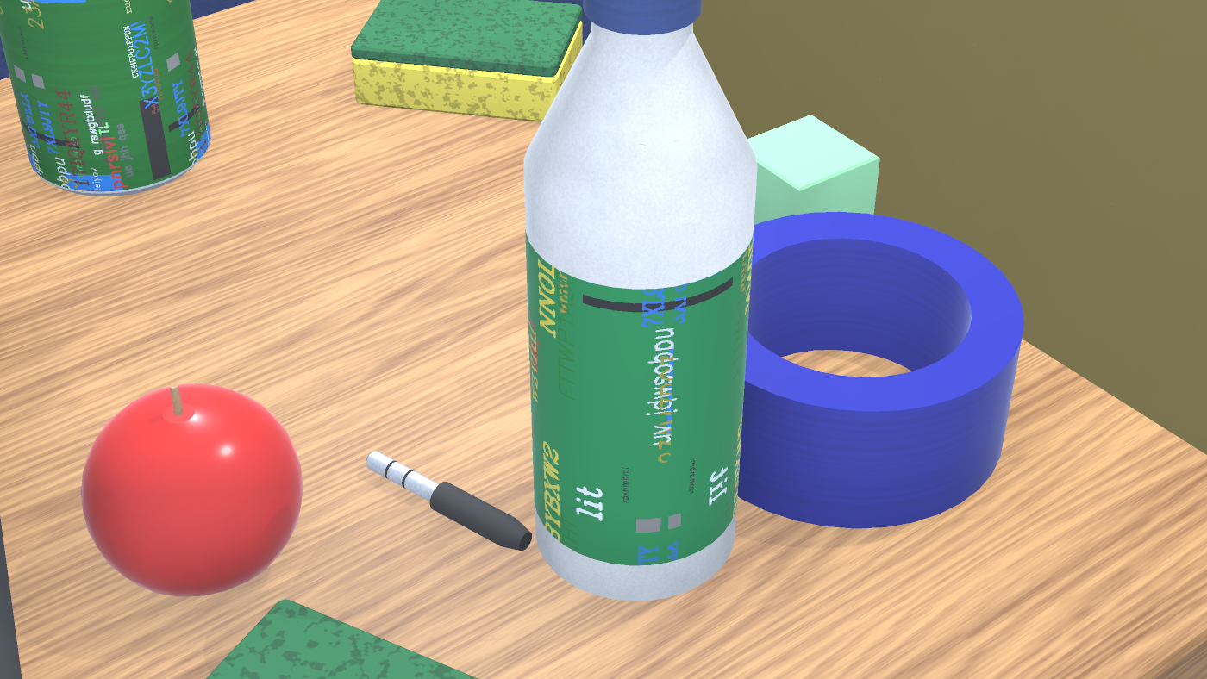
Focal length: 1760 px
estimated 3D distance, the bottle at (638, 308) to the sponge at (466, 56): 31 cm
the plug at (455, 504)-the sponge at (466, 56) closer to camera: the plug
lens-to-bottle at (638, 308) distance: 46 cm
